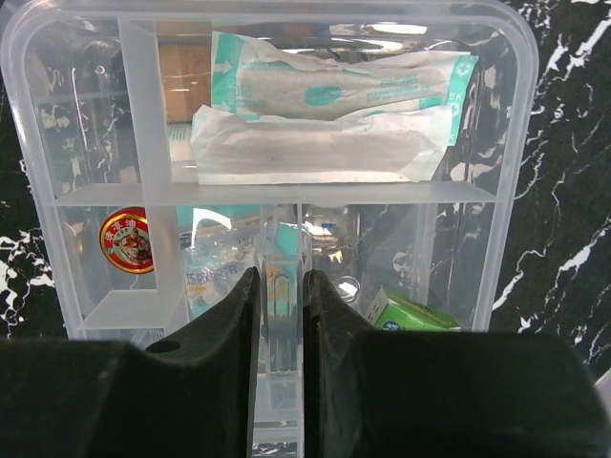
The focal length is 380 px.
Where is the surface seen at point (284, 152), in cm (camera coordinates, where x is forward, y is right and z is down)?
(13.9, -0.8, -3.0)

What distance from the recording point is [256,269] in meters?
0.141

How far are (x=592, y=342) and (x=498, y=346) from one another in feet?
1.327

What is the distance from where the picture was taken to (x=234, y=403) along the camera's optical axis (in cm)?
9.1

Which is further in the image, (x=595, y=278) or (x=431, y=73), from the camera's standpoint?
(x=595, y=278)

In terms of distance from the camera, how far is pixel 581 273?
0.315 metres

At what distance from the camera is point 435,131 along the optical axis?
0.143 metres

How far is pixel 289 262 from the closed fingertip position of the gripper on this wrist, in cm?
0.5

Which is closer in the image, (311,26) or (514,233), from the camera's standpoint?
(311,26)

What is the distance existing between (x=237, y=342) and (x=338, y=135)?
0.083m

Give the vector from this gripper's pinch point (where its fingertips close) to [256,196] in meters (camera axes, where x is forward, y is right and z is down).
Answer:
(-0.009, -0.011, -0.030)

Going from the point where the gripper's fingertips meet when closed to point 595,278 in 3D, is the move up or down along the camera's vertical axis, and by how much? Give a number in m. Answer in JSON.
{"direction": "down", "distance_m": 0.022}

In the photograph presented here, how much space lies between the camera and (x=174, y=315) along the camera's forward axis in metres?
0.154

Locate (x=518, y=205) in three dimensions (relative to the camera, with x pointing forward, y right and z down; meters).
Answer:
(0.290, 0.166, -0.021)

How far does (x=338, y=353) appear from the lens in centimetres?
6.2

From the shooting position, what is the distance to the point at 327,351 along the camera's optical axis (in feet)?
0.240

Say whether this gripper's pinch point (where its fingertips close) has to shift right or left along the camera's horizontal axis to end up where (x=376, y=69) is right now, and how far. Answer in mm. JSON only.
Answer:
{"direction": "right", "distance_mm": 32}

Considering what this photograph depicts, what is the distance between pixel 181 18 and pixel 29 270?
270 millimetres

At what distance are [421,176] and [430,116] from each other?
0.079ft

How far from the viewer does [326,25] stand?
13.0cm

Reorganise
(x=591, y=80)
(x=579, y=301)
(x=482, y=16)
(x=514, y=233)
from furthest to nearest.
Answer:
(x=579, y=301) → (x=514, y=233) → (x=591, y=80) → (x=482, y=16)

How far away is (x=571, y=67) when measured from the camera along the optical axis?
254 millimetres

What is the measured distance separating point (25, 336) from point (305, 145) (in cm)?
32.4

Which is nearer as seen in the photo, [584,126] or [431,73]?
[431,73]

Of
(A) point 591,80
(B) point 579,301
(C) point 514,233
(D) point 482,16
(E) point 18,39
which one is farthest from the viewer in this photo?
(B) point 579,301

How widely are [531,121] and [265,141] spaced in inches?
8.86

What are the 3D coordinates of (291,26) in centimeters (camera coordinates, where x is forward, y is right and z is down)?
(12.7, -0.5, -7.0)
